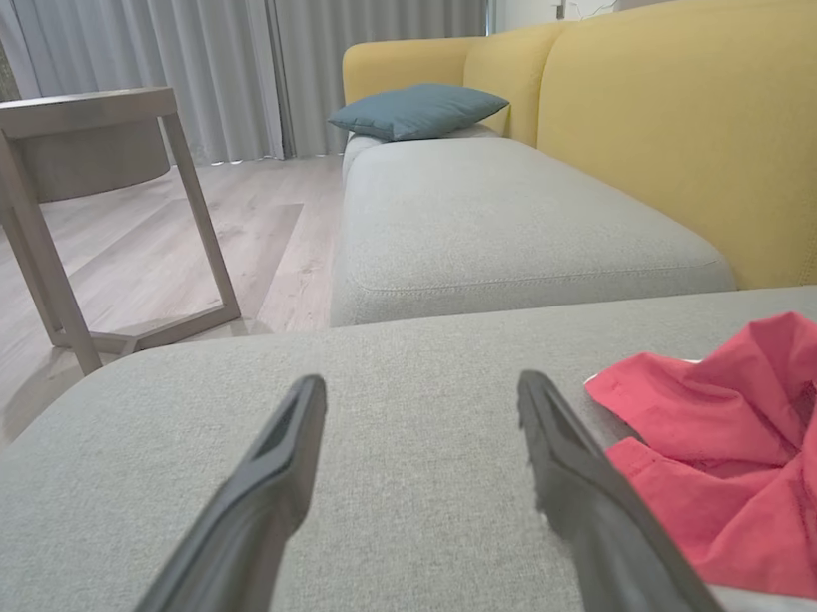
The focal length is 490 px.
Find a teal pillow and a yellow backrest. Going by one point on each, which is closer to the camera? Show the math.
Teal pillow: at (425, 111), depth ≈ 159.2 cm
Yellow backrest: at (816, 113), depth ≈ 56.4 cm
Compare the depths: 56.4 < 159.2
Closer to the camera: yellow backrest
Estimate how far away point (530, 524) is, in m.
0.245
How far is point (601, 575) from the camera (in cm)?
6.9
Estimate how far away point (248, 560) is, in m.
0.066
